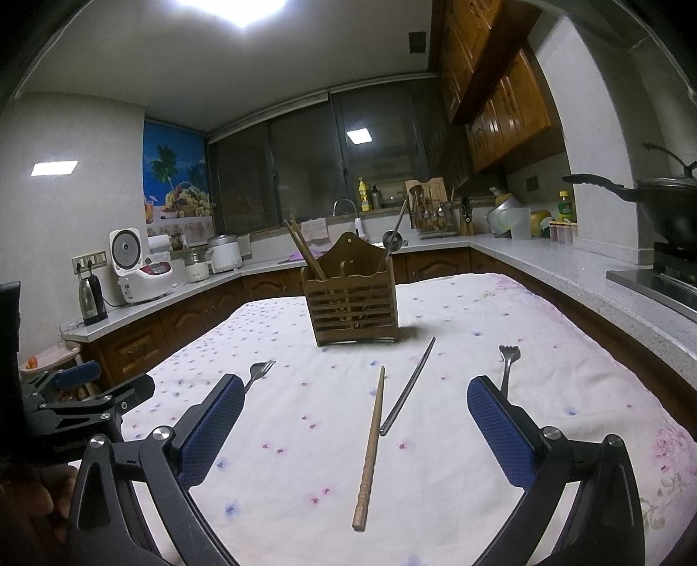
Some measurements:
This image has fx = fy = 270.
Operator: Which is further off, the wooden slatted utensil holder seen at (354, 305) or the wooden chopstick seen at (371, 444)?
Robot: the wooden slatted utensil holder
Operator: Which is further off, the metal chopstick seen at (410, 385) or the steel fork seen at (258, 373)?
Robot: the steel fork
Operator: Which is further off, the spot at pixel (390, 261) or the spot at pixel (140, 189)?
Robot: the spot at pixel (140, 189)
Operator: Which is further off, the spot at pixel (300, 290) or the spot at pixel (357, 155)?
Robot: the spot at pixel (357, 155)
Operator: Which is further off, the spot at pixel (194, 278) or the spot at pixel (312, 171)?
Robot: the spot at pixel (312, 171)
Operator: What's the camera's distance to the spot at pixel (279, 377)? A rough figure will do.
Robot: about 14 inches
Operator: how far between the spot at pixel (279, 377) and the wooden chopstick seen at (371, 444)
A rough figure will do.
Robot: about 8 inches
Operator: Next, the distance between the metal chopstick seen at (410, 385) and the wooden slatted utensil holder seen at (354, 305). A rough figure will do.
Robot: about 7 inches
